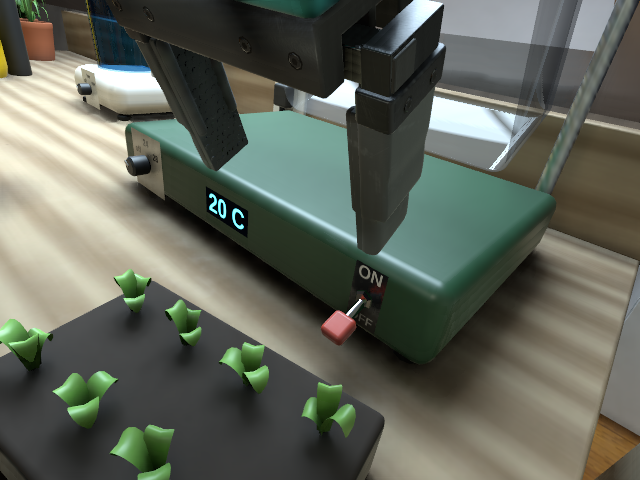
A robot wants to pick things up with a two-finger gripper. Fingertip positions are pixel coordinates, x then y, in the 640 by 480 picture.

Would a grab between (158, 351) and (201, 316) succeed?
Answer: Yes

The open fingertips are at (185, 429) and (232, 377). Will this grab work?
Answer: No

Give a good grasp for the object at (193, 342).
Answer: [[154, 355], [216, 317]]

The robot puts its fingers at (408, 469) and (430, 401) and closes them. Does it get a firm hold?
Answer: No

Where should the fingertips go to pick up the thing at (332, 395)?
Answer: [[302, 459], [348, 396]]

